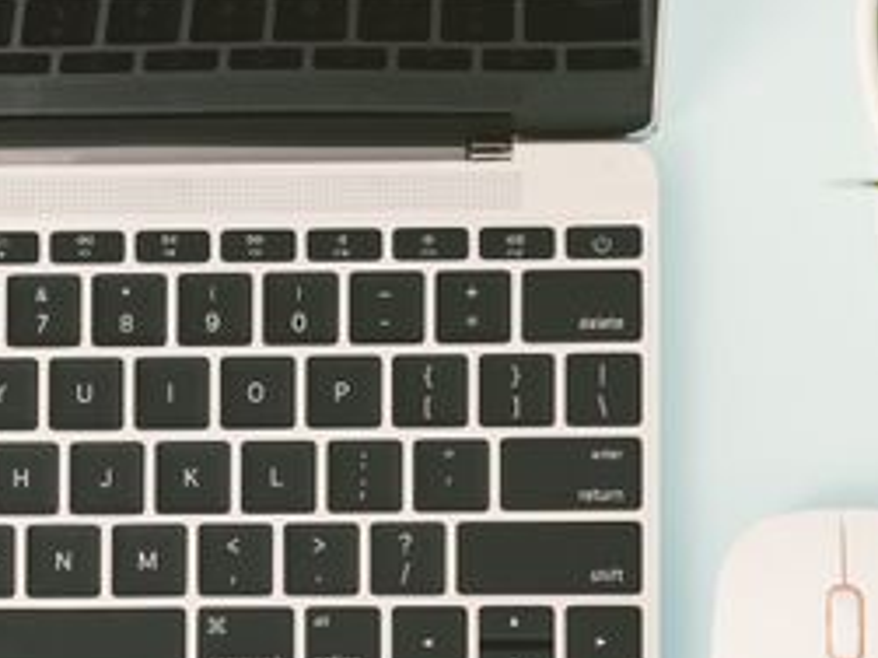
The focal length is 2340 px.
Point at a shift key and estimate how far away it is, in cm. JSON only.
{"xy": [550, 558], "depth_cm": 52.1}
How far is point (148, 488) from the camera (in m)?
0.523
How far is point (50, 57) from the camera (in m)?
0.509
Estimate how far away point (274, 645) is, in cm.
52.1
